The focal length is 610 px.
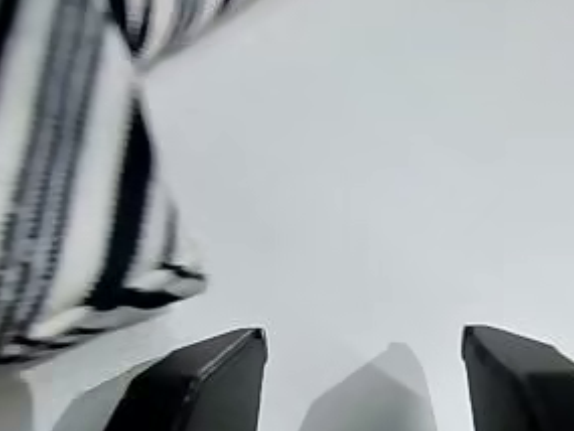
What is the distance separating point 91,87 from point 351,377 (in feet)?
0.212

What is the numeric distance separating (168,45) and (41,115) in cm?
4.7

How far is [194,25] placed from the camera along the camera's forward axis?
0.141 metres

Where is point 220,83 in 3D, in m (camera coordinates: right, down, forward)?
(-0.013, -0.027, 0.138)

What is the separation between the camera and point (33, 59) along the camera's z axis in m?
0.102

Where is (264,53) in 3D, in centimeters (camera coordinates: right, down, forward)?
(-0.4, -3.6, 14.7)

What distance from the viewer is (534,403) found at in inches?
2.56

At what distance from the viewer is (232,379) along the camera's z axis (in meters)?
0.084

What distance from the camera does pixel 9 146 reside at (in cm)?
9.2

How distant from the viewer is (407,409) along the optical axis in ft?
0.371

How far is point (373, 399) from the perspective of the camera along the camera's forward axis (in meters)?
0.111

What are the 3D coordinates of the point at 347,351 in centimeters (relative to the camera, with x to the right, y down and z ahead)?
(1.1, 2.6, 11.3)

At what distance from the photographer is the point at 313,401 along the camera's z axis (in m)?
0.108

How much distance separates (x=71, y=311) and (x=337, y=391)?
0.048 m

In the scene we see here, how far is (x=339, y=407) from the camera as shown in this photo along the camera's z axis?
108 millimetres
